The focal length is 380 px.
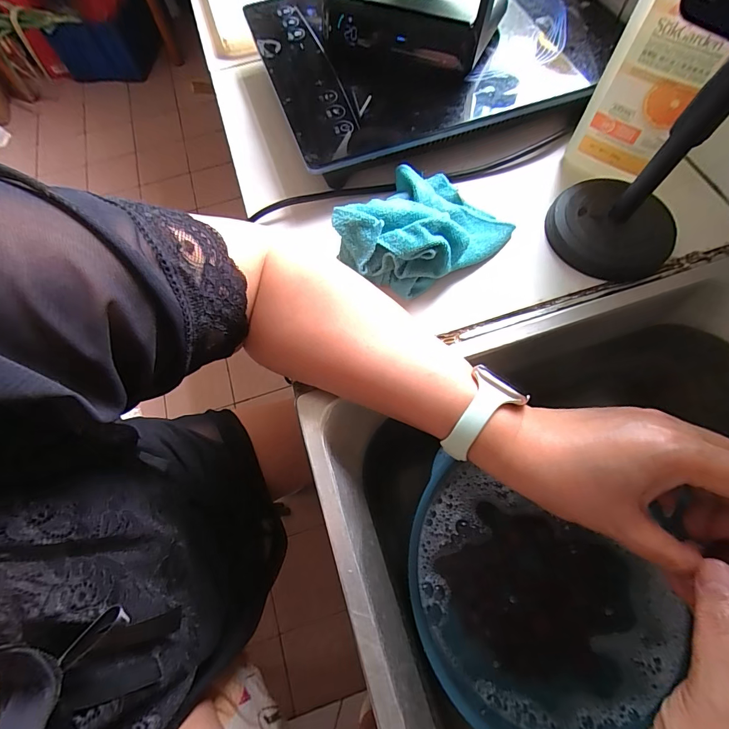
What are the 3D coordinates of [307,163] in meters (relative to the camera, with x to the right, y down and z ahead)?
(-0.052, -0.183, 0.346)

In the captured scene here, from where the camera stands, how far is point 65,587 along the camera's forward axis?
0.658 ft

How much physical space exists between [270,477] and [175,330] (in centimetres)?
41.1

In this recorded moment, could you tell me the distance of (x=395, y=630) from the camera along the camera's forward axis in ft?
0.825

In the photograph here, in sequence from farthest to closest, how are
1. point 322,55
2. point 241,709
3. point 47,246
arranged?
point 241,709 → point 322,55 → point 47,246

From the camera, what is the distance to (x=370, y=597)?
248 mm

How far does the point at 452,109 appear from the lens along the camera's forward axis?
353 millimetres

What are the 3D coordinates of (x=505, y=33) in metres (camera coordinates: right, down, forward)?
(0.229, -0.540, 0.617)

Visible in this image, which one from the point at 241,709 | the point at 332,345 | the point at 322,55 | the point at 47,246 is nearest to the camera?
the point at 47,246

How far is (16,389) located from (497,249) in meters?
0.351

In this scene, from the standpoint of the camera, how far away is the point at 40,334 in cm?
17.2

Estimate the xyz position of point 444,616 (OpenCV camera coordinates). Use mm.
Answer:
(73, 232, 348)

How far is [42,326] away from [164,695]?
0.245m

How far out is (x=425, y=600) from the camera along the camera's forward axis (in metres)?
0.347

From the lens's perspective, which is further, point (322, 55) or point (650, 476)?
point (322, 55)

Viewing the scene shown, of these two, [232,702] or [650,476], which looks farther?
[232,702]

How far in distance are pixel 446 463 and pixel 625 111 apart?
343 mm

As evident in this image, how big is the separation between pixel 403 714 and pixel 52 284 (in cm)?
29.8

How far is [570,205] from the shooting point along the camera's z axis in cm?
34.8

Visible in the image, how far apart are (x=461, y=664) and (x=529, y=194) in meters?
0.467

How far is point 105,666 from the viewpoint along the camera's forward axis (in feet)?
0.737

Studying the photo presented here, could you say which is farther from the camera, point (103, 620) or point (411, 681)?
point (411, 681)

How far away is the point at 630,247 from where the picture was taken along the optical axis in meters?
0.330
